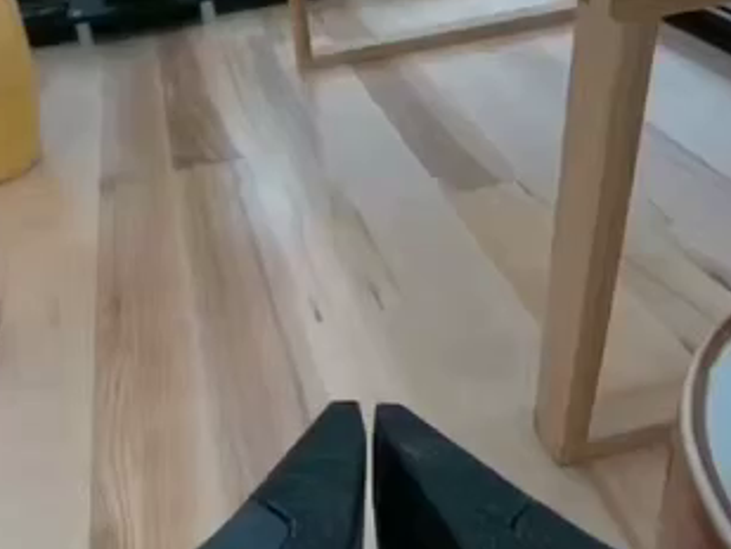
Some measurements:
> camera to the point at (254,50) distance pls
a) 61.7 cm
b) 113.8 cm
a
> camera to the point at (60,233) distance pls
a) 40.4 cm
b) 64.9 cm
a
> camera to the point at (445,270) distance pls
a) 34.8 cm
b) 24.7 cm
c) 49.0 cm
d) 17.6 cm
a
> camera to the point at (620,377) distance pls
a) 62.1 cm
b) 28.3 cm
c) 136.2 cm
b
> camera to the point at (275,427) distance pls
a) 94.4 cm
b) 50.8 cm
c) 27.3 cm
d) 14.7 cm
c
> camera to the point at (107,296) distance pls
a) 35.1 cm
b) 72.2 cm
a
